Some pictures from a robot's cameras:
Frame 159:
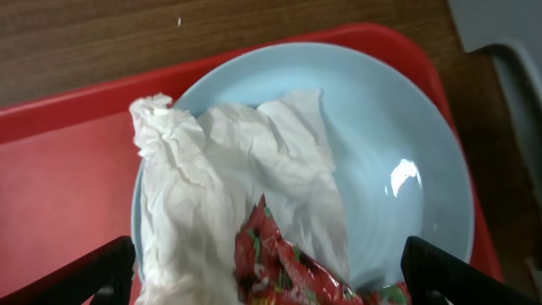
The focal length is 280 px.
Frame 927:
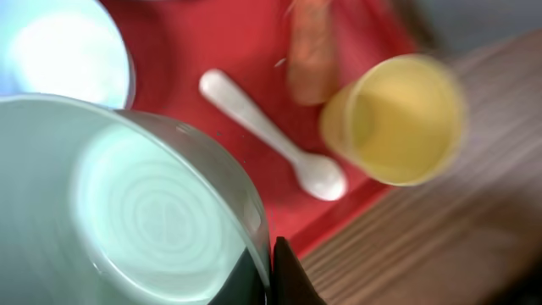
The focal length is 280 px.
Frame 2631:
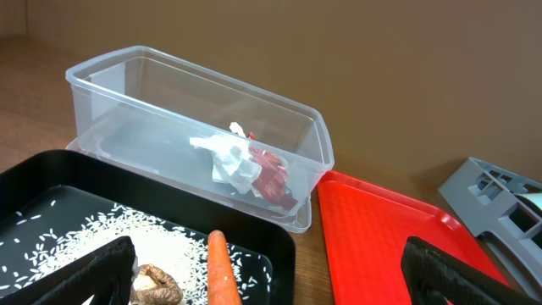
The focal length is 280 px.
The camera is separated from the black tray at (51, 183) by 28.1 centimeters.
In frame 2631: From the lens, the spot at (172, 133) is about 30.4 centimeters away.
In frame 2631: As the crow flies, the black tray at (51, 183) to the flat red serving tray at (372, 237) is 40.7 centimeters.
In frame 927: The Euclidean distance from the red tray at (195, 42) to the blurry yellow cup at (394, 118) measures 16.7 centimeters.
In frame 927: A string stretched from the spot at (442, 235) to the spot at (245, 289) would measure 28.3 centimeters.
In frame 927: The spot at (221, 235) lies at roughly 12.0 centimeters from the camera.
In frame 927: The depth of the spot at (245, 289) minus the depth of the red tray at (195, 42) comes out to -16.0 centimeters.
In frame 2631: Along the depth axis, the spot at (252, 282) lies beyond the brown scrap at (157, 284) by 6.6 centimeters.
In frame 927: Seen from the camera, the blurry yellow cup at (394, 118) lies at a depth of 20.5 centimeters.
